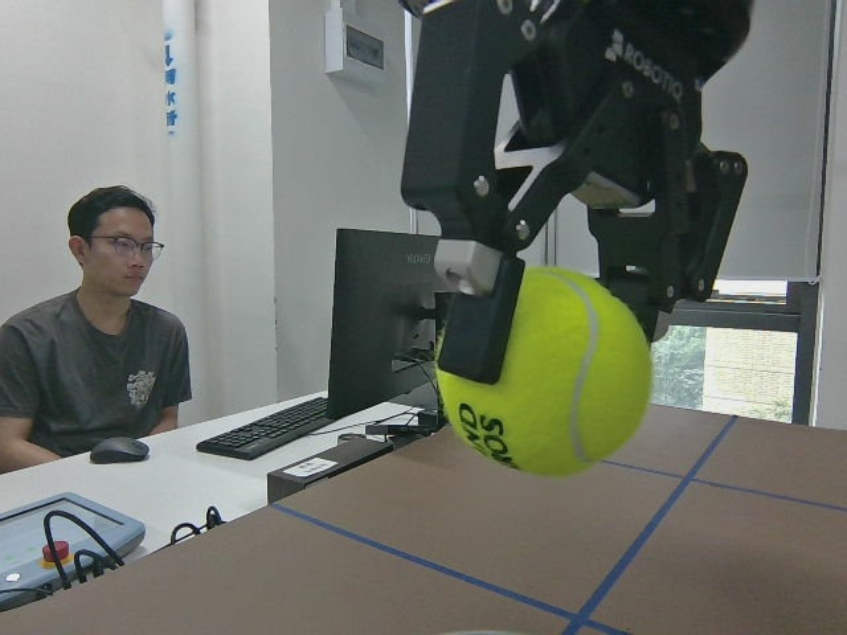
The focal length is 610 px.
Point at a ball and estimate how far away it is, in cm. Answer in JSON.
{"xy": [569, 397], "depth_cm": 17.5}
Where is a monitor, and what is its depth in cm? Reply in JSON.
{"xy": [389, 303], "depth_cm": 112.8}
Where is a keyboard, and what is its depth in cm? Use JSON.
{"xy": [262, 435], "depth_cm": 129.0}
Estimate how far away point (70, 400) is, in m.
1.421
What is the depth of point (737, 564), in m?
0.617
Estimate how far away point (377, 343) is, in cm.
110.6
